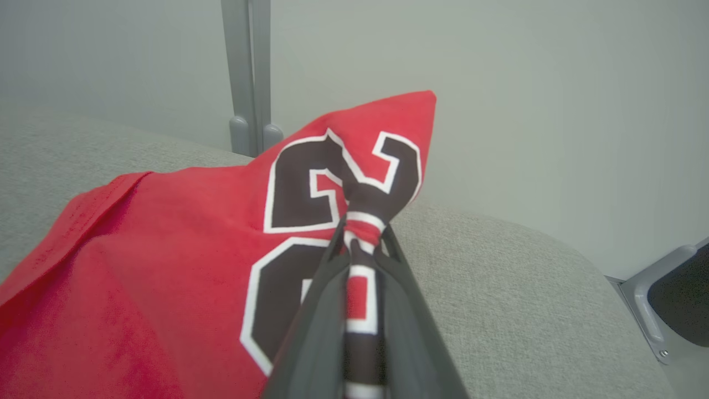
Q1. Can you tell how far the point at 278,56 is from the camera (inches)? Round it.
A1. 18 in

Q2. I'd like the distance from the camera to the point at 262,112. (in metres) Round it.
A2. 0.54 m

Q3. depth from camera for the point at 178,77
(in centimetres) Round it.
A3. 51 cm

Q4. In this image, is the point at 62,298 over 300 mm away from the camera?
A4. No

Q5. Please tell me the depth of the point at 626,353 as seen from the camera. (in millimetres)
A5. 204 mm

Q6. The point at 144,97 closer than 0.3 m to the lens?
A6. No

